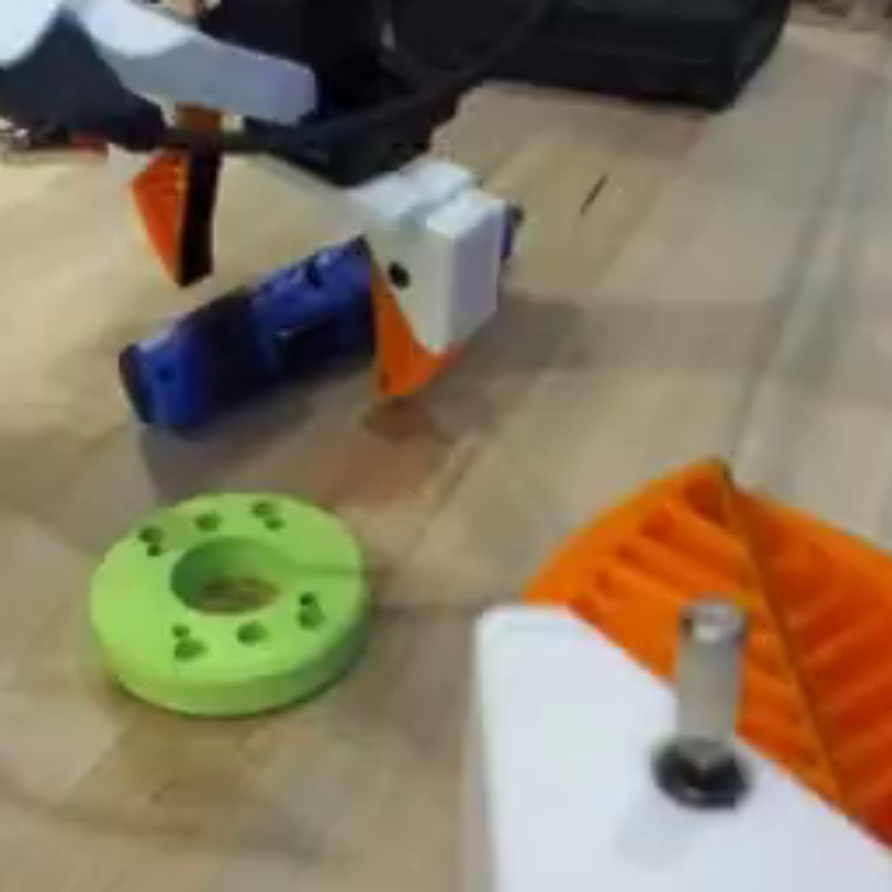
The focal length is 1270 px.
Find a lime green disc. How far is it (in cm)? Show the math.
Location: (229, 589)
Edges: (92, 605), (365, 605)
Apparent size = 365 - 92 = 273 px
Physical size ≈ 8.5 cm
Depth = focal length * physical size / apparent size = 1270 * 8.5 / 273 = 39.5 cm
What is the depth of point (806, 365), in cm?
54.3
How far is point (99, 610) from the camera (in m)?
0.40
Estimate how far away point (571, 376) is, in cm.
53.8
